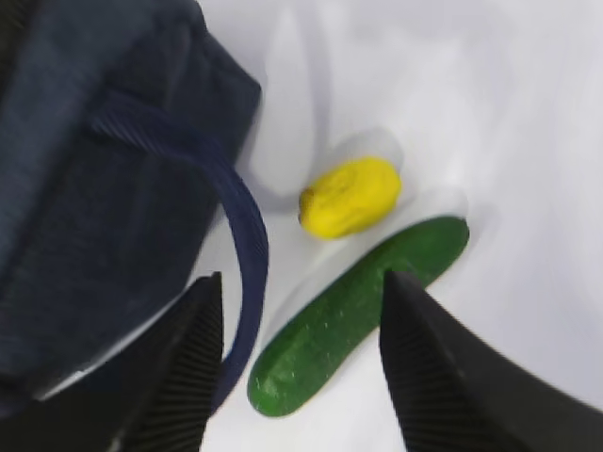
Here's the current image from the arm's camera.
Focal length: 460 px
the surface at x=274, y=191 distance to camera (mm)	348
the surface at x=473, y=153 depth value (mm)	337
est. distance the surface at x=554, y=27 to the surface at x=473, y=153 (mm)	110
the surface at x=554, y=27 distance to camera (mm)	341
